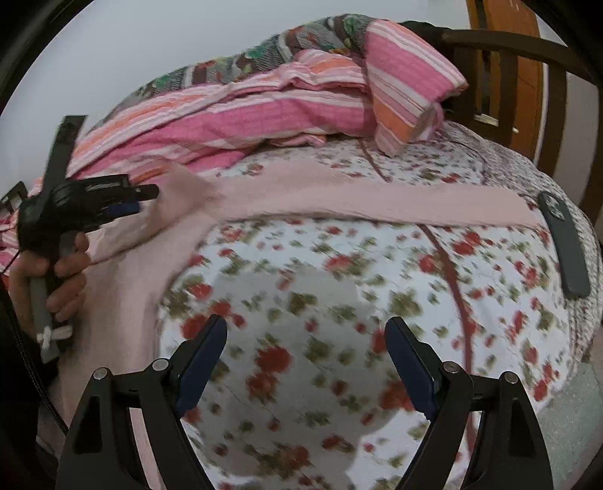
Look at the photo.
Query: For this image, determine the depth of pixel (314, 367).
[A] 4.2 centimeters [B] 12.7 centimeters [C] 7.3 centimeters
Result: [B]
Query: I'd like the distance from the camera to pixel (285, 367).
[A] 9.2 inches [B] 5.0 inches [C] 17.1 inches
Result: [B]
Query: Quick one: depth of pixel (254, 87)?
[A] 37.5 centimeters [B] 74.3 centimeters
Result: [A]
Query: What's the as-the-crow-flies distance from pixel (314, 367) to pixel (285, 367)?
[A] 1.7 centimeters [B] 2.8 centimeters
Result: [A]
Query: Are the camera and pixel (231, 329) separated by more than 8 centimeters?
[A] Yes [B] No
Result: [A]
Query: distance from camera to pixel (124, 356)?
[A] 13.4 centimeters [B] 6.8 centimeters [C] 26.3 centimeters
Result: [A]
